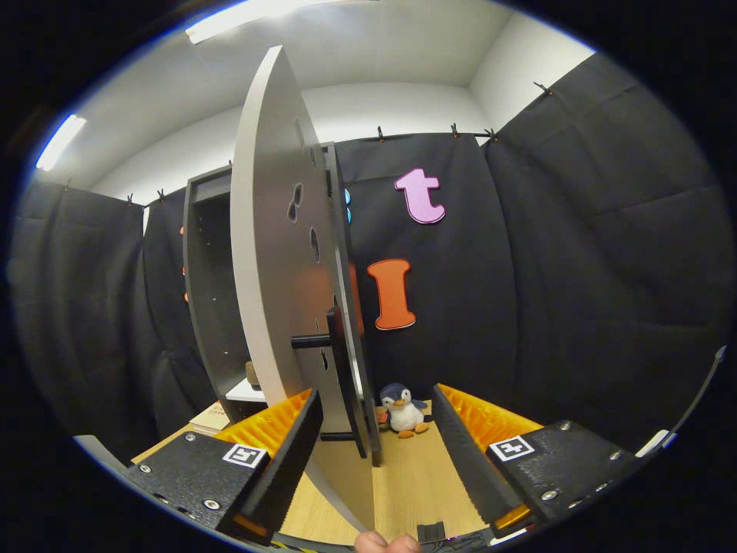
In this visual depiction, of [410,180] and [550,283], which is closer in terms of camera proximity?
[550,283]

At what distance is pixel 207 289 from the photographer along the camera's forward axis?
0.521 m

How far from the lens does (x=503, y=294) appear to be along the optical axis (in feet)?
2.849

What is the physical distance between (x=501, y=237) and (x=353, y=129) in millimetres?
1093

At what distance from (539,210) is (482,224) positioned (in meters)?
0.244

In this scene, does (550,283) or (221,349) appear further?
(550,283)

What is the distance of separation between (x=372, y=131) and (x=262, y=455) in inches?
62.08

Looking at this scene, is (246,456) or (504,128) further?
(504,128)

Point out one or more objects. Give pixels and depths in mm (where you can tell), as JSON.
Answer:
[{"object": "wooden tabletop", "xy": [410, 483]}, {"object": "dark handle", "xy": [325, 338]}, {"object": "shoe cabinet door", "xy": [271, 253]}, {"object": "dark cabinet", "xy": [206, 284], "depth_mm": 522}, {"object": "plush penguin", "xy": [403, 408], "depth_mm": 662}, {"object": "person", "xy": [382, 548]}]

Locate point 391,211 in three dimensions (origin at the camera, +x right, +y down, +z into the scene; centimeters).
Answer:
(8.9, -28.5, 93.0)

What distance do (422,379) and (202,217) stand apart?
38.05 inches

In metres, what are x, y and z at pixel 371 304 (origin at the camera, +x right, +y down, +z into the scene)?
(0.013, 0.119, 0.931)

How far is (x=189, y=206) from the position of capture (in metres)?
0.466

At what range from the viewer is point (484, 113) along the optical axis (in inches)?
50.44

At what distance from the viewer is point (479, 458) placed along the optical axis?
65 mm

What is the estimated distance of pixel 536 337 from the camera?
78.4 cm

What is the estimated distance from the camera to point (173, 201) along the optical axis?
103.6cm

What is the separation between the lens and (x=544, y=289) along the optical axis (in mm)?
761
